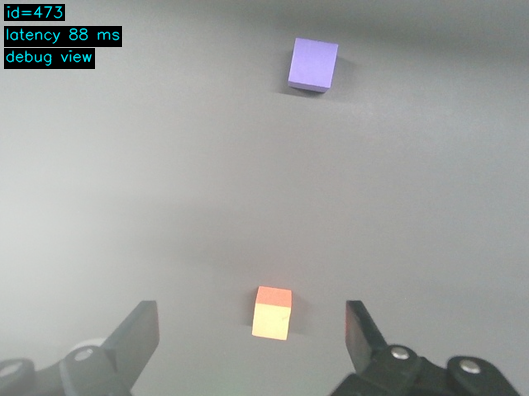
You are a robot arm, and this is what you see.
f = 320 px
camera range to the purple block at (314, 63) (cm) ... 46.2
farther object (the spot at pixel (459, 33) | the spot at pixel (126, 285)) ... spot at pixel (126, 285)
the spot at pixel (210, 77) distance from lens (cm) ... 52.1
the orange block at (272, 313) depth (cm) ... 53.9
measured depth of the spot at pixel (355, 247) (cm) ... 56.1
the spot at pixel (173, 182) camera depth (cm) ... 56.0
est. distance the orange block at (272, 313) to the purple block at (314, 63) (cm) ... 40.4
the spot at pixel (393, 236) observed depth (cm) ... 55.2
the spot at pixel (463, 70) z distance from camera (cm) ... 49.3
